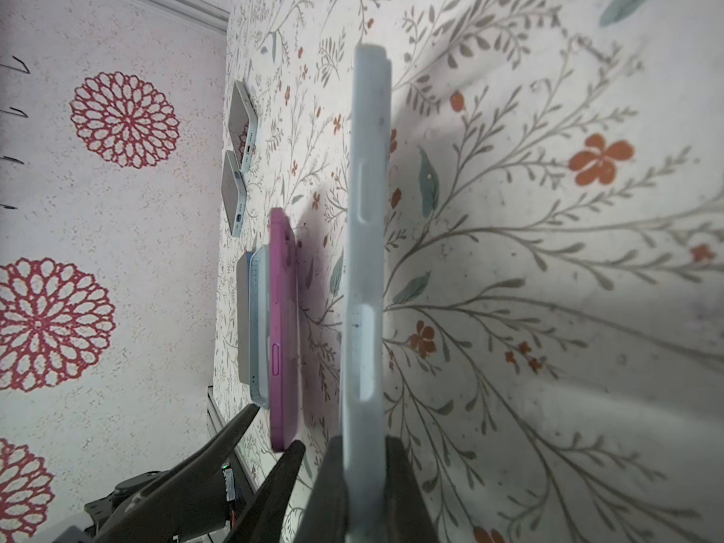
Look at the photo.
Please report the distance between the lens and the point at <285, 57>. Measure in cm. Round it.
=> 33
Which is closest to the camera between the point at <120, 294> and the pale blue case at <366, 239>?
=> pale blue case at <366, 239>
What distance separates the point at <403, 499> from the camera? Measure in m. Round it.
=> 0.07
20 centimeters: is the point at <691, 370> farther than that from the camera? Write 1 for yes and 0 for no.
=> 0
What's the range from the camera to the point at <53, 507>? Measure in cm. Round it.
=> 57
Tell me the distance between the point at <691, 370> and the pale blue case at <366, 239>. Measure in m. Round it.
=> 0.08
